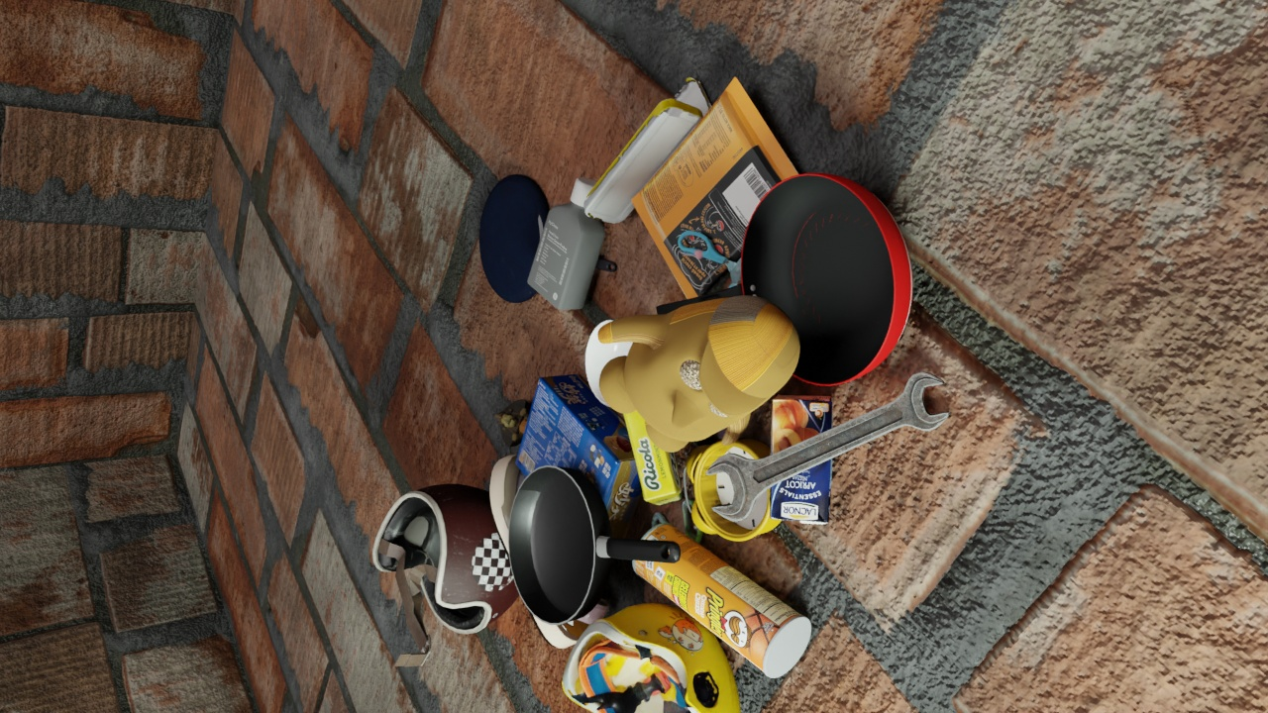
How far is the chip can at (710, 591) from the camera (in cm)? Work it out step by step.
Edges: (643, 536), (806, 649)
Physical span across the line of sight ≈ 22.9 cm
Span in pixels = √((806 - 643)² + (649 - 536)²) = 198 px
Focal length ≈ 910 px
Depth = focal length × physical span / span in pixels = 910 × 22.9 / 198 = 105.2 cm
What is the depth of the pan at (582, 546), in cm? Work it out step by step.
Edges: (538, 620), (669, 541)
Physical span across the line of sight ≈ 19.1 cm
Span in pixels = √((669 - 538)² + (620 - 541)²) = 153 px
Depth = focal length × physical span / span in pixels = 910 × 19.1 / 153 = 113.6 cm
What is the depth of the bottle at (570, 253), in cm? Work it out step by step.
Edges: (588, 179), (553, 306)
Physical span across the line of sight ≈ 18.1 cm
Span in pixels = √((588 - 553)² + (306 - 179)²) = 132 px
Depth = focal length × physical span / span in pixels = 910 × 18.1 / 132 = 124.8 cm
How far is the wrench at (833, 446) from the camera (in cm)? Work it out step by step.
Edges: (730, 484), (944, 382)
Physical span across the line of sight ≈ 23.6 cm
Span in pixels = √((944 - 730)² + (484 - 382)²) = 237 px
Depth = focal length × physical span / span in pixels = 910 × 23.6 / 237 = 90.6 cm
